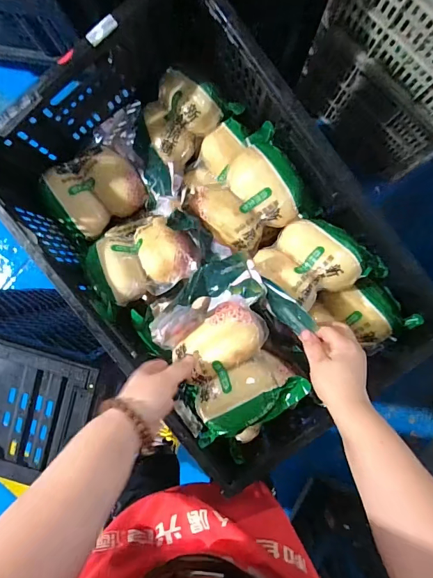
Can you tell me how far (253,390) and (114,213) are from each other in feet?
1.281

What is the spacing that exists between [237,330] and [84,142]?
42.3 cm

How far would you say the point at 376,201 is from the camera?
1.231 metres

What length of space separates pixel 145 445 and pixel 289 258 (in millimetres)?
334

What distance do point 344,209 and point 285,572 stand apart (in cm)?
101.6

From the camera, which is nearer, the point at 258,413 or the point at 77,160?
the point at 258,413

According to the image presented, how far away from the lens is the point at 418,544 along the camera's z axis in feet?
1.110

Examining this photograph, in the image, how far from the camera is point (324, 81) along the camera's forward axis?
1.085 metres

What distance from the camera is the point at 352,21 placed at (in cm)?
82.3

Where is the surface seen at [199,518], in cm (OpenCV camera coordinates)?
(-2.7, 36.1, 60.1)

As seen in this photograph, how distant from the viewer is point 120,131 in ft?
2.290

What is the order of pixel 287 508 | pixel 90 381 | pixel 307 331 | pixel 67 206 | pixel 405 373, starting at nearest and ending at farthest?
1. pixel 307 331
2. pixel 90 381
3. pixel 67 206
4. pixel 287 508
5. pixel 405 373

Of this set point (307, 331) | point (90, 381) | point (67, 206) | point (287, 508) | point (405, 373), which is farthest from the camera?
point (405, 373)

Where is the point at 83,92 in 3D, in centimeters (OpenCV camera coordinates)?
(-19.2, -28.0, 59.7)

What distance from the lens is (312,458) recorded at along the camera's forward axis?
1109 millimetres

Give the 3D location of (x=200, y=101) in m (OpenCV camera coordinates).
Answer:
(-0.025, -0.287, 0.646)

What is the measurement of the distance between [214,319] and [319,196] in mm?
274

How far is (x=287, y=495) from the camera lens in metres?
1.143

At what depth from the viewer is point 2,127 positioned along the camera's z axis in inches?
20.87

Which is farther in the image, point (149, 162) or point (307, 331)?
point (149, 162)

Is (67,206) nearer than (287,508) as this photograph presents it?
Yes

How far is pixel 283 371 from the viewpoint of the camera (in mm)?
605

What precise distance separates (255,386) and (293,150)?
35.3 cm
